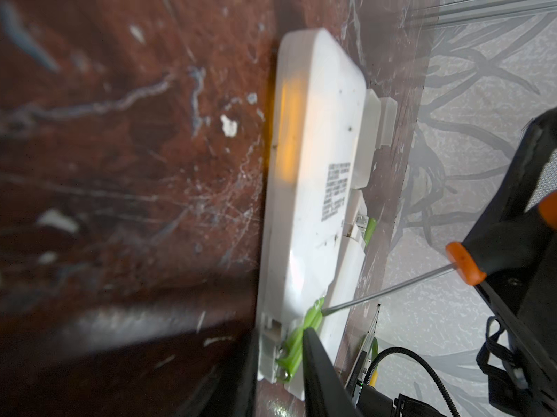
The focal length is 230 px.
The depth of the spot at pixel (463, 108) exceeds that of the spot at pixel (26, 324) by 53.8 centimeters.
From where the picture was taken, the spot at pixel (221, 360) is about 8.3 centimeters away.
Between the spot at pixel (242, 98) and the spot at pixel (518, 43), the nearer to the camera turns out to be the spot at pixel (242, 98).
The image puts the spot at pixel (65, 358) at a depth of 4.3 centimeters.
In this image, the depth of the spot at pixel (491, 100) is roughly 54.9 centimeters.
